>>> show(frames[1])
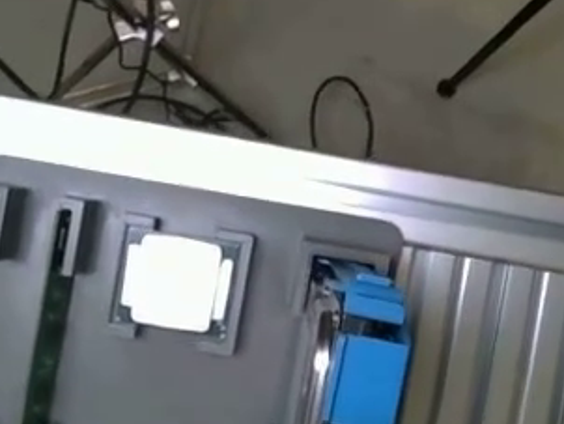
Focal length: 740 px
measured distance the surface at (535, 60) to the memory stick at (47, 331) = 1.043 metres
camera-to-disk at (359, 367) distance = 0.205 metres
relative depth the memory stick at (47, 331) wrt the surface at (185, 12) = -0.852 metres
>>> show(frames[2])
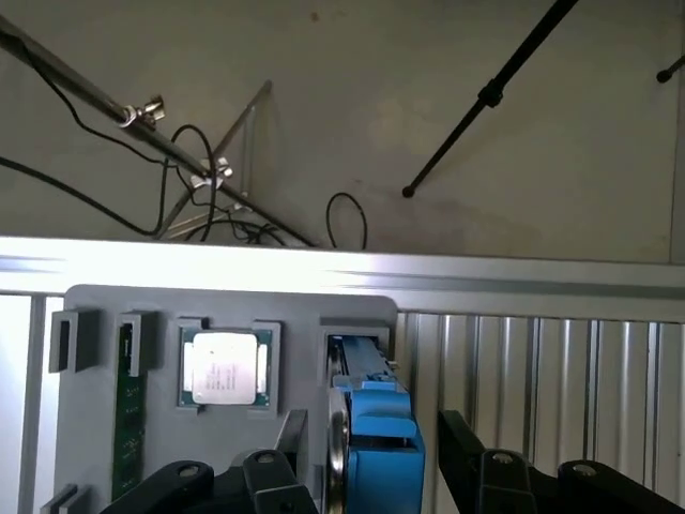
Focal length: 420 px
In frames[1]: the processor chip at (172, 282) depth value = 0.344 metres
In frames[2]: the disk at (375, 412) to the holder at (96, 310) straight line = 0.217 metres
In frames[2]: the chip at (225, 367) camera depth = 0.246 metres
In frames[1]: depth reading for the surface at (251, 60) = 1.195 metres
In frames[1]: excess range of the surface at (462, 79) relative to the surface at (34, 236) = 0.775 metres
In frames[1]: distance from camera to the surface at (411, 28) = 1.194 metres
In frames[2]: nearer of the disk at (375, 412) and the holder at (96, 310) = The disk
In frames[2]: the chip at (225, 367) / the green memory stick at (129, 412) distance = 0.061 metres
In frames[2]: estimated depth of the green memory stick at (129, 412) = 0.242 metres
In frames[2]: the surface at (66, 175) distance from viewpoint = 1.090 metres
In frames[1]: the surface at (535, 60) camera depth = 1.192 metres
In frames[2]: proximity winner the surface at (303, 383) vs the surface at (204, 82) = The surface at (303, 383)
